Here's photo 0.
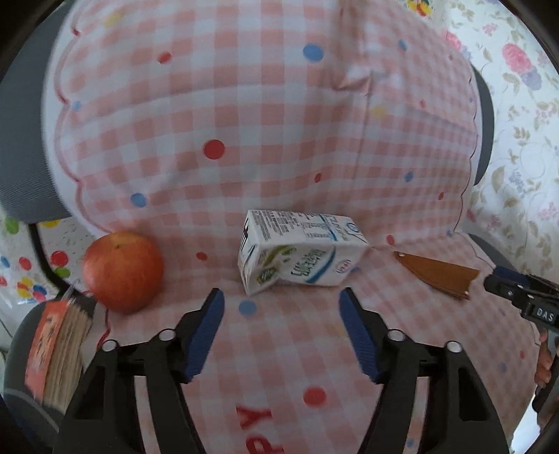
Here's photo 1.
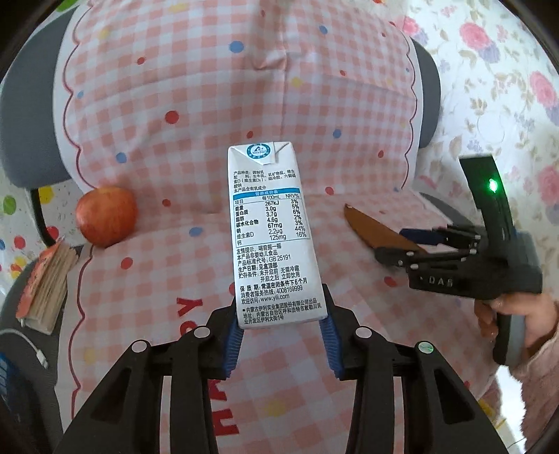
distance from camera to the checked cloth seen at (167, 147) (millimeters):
199
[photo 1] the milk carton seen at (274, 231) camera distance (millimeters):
97
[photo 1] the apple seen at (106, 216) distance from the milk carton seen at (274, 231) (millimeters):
203
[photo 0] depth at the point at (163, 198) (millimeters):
154
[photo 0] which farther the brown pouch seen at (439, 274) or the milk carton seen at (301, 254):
brown pouch
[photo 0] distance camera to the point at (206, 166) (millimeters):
145
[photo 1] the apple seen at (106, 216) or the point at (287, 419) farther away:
apple seen at (106, 216)
